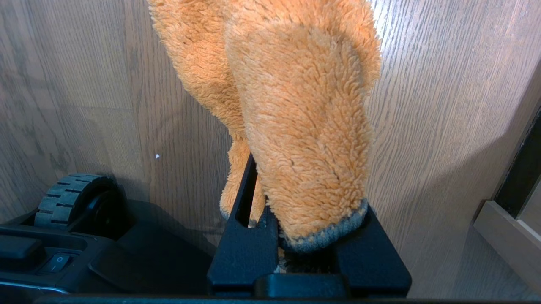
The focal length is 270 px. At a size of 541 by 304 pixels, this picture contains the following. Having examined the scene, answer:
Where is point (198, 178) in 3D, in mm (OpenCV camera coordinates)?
(-132, 49, 495)

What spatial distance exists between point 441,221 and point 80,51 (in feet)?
2.296

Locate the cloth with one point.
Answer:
(304, 126)

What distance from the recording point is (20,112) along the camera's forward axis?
46.3 cm

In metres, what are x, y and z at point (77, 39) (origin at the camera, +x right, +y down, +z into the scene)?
(-0.294, -0.171, 0.409)

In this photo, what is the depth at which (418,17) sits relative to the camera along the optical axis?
0.375m

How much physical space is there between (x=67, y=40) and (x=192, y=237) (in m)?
0.401

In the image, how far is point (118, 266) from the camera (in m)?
0.324

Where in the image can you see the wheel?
[68, 199]

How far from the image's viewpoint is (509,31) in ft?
1.245

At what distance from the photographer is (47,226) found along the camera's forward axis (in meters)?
0.386

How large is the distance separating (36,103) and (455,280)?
0.903 metres

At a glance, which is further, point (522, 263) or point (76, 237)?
point (522, 263)

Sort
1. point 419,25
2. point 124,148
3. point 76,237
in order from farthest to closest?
point 124,148
point 419,25
point 76,237

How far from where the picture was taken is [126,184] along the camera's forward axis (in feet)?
1.670

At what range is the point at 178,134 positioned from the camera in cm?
46.3

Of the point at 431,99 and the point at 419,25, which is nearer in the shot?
the point at 419,25

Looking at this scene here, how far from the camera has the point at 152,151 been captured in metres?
0.479

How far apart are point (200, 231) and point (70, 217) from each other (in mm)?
224
